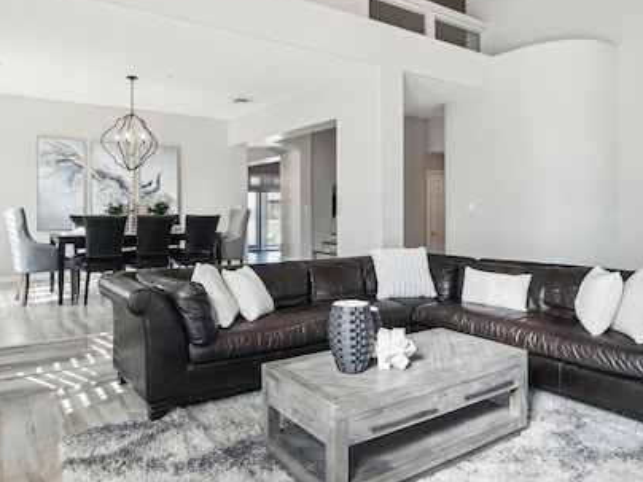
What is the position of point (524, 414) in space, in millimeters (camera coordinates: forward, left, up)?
(2766, -1097, -932)

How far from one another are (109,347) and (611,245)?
5882mm

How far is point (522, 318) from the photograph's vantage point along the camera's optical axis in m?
3.54

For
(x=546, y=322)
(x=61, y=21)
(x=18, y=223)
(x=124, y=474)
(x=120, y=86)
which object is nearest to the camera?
(x=124, y=474)

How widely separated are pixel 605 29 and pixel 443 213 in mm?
3919

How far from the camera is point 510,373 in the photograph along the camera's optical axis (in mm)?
2725

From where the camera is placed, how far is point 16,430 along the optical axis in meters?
2.85

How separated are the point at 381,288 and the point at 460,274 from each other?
746 millimetres

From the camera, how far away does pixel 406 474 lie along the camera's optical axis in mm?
2236

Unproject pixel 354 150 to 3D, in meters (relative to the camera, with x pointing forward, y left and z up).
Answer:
(5.91, -0.39, 1.09)

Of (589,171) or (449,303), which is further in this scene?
(589,171)

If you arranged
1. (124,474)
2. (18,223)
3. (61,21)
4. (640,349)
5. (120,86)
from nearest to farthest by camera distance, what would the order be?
(124,474) < (640,349) < (61,21) < (18,223) < (120,86)

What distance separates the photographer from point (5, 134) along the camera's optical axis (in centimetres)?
689

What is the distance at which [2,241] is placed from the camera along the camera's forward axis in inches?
272

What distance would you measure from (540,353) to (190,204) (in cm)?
652

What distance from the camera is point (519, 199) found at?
21.1 ft

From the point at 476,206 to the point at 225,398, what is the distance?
4.87m

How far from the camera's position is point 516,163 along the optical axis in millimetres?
6451

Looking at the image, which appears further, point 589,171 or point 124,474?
point 589,171

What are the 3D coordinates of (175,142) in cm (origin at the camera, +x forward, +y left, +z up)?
(823, 243, 166)

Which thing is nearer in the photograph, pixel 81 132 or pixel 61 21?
pixel 61 21

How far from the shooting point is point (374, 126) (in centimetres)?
559

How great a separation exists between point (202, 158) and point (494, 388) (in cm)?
692
